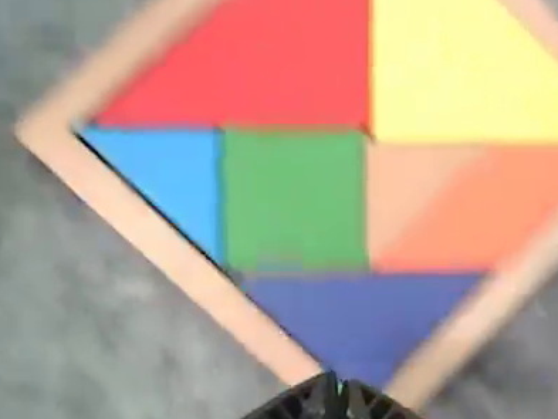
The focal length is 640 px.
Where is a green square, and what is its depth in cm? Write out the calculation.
Location: (293, 183)
Edge pixels: (294, 132), (294, 270)
Span in the image = 270 - 132 = 138 px
Real span: about 3.4 cm
Distance from the camera = focal length * real span / span in the image = 640 * 3.4 / 138 = 15.8 cm
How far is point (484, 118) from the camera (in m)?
0.16
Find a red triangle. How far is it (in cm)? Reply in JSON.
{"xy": [277, 56], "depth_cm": 15.9}
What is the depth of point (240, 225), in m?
0.16
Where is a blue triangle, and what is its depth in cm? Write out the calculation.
Location: (169, 165)
Edge pixels: (148, 200), (214, 130)
Span in the image = sqrt((214 - 148)^2 + (200 - 130)^2) = 96 px
Real span: about 2.3 cm
Distance from the camera = focal length * real span / span in the image = 640 * 2.3 / 96 = 15.3 cm
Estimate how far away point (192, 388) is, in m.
0.16
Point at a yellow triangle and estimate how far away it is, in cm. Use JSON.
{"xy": [460, 74], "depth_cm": 16.3}
